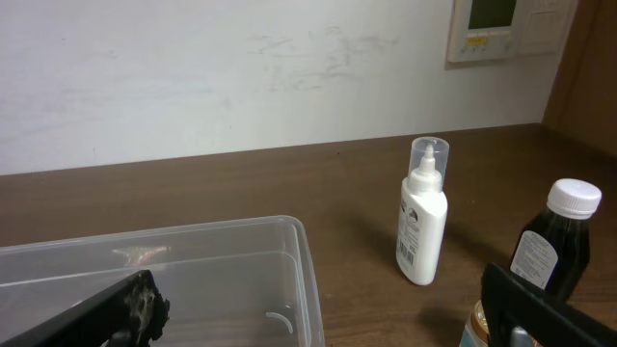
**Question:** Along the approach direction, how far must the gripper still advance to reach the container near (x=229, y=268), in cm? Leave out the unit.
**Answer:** 14.2

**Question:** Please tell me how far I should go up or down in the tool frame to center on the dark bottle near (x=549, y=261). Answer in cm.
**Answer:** down by 10.3

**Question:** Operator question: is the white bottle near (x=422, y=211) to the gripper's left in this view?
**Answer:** Nope

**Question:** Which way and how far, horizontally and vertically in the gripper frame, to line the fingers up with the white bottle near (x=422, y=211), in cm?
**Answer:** right by 9.9, down by 7.1

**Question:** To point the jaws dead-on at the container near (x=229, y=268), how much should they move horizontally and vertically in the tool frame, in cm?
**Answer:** left by 6.7, down by 12.0

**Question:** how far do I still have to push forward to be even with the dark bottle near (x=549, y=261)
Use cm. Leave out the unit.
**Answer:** 13.3

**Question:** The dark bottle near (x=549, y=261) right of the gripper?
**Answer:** Yep

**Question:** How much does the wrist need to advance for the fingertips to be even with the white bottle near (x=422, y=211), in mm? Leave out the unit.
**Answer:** 159

